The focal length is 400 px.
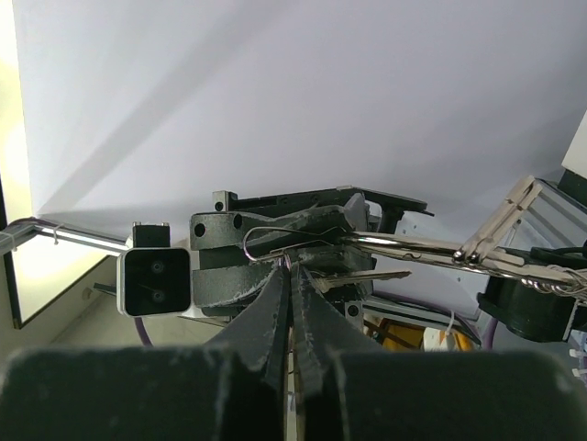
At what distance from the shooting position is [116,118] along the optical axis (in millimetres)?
713

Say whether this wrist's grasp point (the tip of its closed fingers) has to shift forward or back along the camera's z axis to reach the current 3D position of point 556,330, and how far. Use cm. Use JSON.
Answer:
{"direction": "forward", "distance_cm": 19.4}

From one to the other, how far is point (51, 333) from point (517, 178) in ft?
10.49

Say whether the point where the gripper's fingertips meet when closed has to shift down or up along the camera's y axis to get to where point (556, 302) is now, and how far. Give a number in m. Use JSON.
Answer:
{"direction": "down", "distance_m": 0.053}

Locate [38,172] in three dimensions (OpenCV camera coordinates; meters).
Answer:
(-0.503, -0.095, 0.779)

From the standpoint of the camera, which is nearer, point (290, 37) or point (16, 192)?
point (290, 37)

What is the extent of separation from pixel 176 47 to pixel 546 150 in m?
0.62

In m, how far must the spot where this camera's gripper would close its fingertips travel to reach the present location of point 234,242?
0.07

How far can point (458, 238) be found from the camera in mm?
713

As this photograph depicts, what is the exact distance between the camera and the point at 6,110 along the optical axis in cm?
189.1

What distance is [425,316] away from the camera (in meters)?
0.75

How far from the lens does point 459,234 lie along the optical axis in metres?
0.71

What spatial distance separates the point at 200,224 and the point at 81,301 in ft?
11.15

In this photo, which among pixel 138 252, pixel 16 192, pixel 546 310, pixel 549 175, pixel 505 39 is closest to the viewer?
pixel 138 252

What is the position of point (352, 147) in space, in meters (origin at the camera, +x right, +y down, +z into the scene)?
(0.101, -0.124, 0.676)

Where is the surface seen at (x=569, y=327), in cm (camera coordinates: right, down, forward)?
(24.5, 9.5, 34.7)

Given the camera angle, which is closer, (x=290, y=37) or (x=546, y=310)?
(x=546, y=310)

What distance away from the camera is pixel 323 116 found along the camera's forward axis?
66.2 centimetres

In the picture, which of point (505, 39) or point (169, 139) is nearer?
point (505, 39)

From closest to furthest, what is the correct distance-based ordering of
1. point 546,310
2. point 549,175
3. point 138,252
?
point 138,252
point 546,310
point 549,175

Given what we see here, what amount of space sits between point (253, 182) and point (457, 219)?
0.37m

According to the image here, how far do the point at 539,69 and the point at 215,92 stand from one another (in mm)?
506

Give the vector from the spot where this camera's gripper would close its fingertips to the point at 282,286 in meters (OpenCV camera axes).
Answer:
(-0.002, 0.000, -0.033)

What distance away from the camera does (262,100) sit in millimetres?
664

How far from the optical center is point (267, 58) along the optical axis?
0.64 metres

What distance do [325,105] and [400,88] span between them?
0.400ft

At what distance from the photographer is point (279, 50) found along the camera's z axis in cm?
63.0
